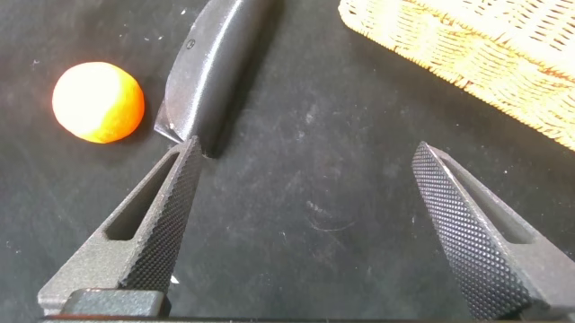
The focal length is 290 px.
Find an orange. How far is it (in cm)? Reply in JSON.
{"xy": [99, 104], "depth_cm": 25.2}
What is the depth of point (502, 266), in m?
0.073
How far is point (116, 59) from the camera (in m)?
0.320
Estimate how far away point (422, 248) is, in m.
0.209
